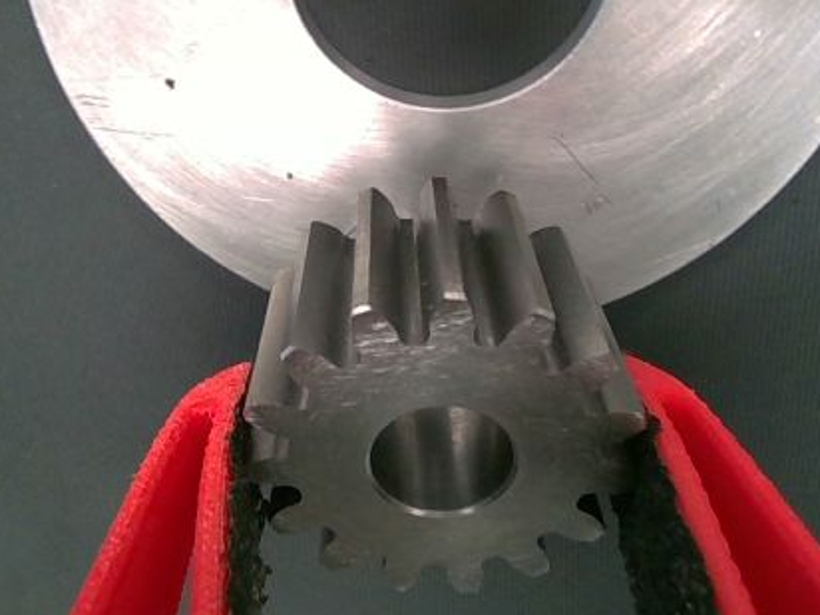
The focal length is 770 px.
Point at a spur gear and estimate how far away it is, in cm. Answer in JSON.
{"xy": [442, 401], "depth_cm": 7.7}
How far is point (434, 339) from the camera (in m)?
0.074
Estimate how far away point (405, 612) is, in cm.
18.4
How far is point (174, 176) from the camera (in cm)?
13.4
